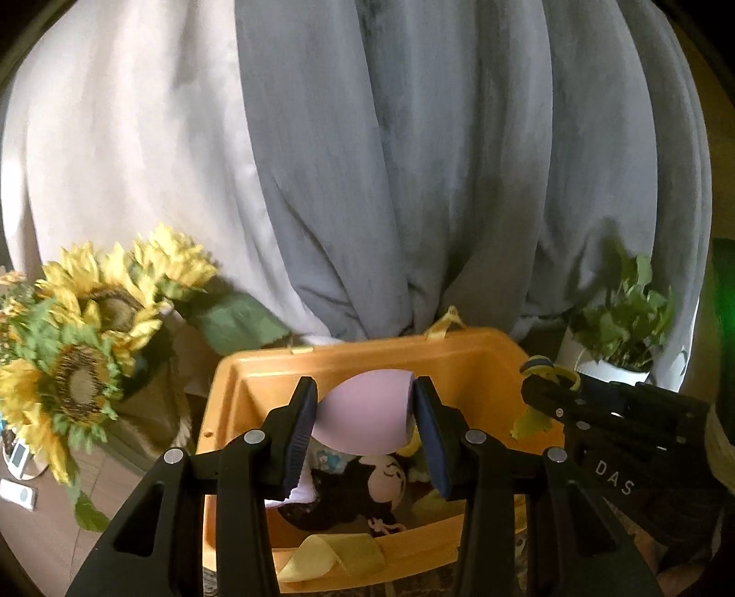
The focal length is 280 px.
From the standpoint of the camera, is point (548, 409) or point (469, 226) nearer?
point (548, 409)

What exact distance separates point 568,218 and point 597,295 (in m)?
0.160

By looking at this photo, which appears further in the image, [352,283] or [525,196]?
[352,283]

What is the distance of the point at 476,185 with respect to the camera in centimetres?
27.9

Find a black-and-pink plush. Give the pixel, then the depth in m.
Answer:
(363, 489), 0.201 m

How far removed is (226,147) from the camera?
10.10 inches

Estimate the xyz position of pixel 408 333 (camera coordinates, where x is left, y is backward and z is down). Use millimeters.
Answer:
(-58, -366, 28)

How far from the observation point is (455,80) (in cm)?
22.2

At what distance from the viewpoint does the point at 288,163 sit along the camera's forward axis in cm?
25.6

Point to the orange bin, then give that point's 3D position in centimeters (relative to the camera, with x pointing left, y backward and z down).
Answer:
(368, 356), at (-0.4, -26.2, 4.2)

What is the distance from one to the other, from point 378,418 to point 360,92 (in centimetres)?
24.4

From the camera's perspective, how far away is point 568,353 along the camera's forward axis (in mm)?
272

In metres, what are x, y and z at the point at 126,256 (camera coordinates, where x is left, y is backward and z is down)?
(0.189, -0.162, -0.044)

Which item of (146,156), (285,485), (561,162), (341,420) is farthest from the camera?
(561,162)

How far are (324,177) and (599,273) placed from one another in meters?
0.413

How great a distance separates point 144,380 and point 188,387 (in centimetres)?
8.2

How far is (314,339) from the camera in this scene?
15.86 inches

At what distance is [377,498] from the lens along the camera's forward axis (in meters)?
0.196

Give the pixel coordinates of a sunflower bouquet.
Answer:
(87,335)

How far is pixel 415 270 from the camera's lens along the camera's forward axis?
324 mm

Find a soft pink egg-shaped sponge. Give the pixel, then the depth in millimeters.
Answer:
(363,418), 104 millimeters
